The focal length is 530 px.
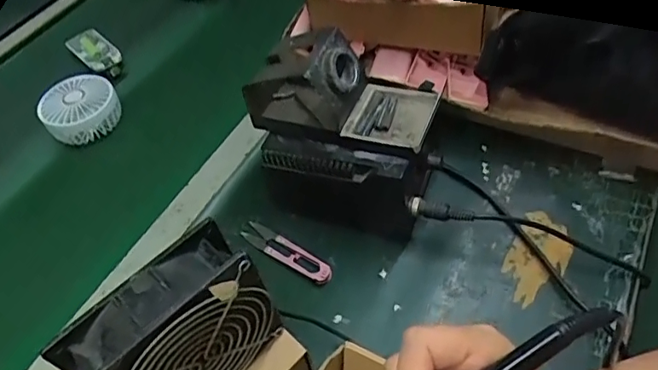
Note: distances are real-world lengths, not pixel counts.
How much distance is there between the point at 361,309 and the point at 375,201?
0.096 metres

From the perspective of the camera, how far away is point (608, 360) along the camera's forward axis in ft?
1.151

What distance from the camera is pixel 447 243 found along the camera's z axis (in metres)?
0.499

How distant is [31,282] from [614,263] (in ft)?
1.773

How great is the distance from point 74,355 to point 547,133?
0.458 metres

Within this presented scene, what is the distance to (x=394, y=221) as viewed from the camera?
48.9 cm

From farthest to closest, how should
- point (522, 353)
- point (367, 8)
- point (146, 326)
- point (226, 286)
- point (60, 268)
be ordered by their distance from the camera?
point (367, 8) → point (60, 268) → point (226, 286) → point (146, 326) → point (522, 353)

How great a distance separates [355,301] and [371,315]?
0.064 ft

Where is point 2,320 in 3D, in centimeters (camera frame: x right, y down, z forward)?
(-30.8, 12.8, 50.1)

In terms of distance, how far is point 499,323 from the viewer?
45.5 centimetres

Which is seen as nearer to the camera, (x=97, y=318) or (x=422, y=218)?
(x=97, y=318)

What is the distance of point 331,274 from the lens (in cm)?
49.0

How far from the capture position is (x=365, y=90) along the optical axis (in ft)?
1.628

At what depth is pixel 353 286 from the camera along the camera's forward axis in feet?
1.596

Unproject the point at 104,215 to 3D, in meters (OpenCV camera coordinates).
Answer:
(-0.228, 0.031, 0.540)

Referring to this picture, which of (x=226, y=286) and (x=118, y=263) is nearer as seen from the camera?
(x=226, y=286)

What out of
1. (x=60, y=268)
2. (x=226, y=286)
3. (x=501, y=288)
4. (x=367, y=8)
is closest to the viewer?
(x=226, y=286)

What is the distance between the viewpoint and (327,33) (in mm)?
458

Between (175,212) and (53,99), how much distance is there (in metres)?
0.230

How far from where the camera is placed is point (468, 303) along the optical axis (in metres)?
0.461

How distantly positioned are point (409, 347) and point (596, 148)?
354 millimetres

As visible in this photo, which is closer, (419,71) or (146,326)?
(146,326)

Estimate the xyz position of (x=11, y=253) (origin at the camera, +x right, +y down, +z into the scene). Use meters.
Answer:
(-0.307, 0.066, 0.514)
